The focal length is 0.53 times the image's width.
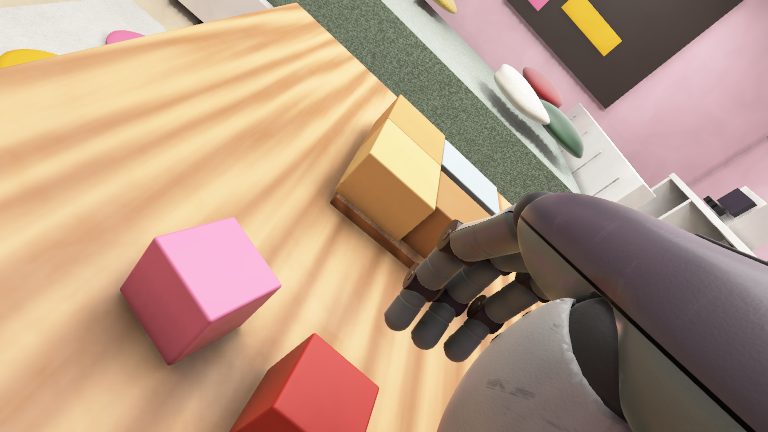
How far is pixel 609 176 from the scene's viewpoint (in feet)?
7.368

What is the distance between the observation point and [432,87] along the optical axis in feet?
6.617

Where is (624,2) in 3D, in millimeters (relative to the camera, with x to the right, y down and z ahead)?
(1709, -1517, 2984)

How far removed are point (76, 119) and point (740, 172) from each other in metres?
4.237

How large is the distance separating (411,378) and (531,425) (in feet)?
1.012

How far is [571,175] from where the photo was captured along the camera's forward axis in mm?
2498

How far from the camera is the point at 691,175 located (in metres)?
3.555

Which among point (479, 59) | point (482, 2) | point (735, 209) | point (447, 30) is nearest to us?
point (735, 209)

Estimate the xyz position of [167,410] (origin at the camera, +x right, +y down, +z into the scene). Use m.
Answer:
(-0.116, 0.104, 0.224)

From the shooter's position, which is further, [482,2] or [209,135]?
[482,2]

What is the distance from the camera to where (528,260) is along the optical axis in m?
0.108

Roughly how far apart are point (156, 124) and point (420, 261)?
0.947 feet

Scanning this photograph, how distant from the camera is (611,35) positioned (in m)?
3.095

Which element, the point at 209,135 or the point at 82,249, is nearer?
the point at 82,249

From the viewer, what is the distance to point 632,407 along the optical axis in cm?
6.5

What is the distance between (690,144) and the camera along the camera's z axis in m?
3.431

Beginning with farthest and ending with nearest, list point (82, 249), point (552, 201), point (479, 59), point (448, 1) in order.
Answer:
point (479, 59), point (448, 1), point (82, 249), point (552, 201)

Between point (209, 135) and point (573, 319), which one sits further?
point (209, 135)

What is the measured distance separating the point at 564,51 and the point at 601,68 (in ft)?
1.039

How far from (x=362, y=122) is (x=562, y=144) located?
1.847 m

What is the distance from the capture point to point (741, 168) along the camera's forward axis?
329.4cm

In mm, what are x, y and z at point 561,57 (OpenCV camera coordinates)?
(1366, -1220, 3232)

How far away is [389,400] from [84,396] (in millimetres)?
206
